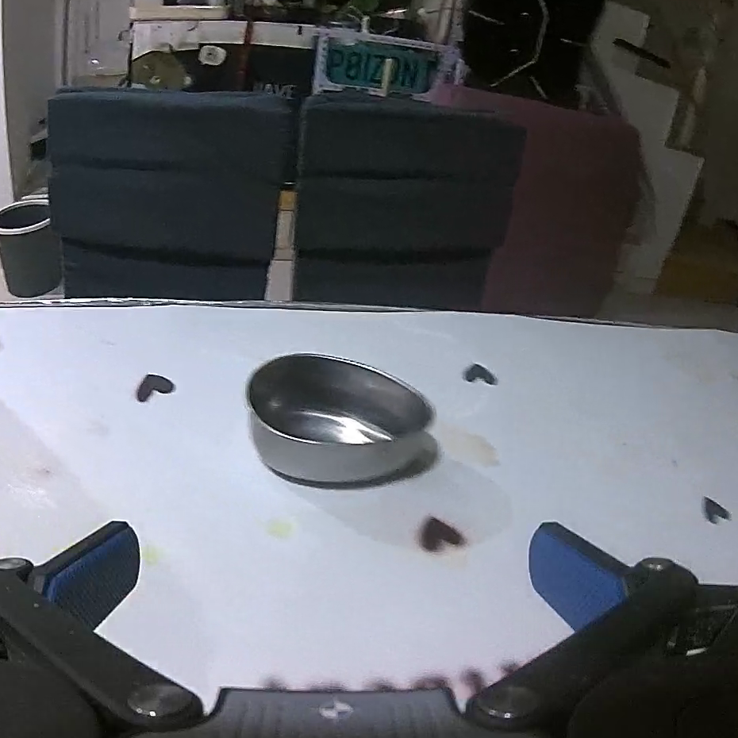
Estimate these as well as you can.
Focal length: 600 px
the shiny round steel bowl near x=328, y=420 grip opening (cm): 11.2
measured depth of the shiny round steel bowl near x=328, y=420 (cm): 40.2
